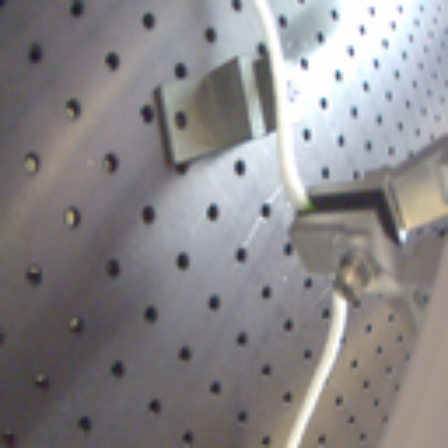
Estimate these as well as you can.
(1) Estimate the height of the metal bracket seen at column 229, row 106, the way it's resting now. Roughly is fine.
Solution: 1 inch
